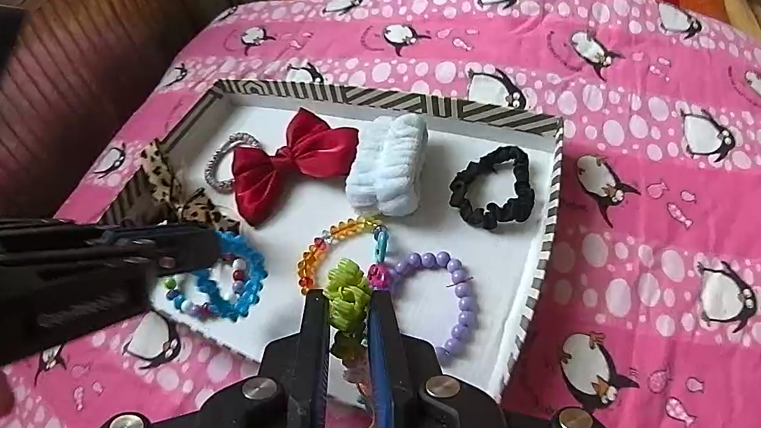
### With the origin at the white scrunchie at 382,182 and x increasing to the right in the image, is the black scrunchie at 518,207's x coordinate positive or negative?
1. negative
2. positive
2. positive

### To drag the black scrunchie at 518,207 away from the centre of the photo, which way should it be pulled, right or left?
1. left
2. right
2. right

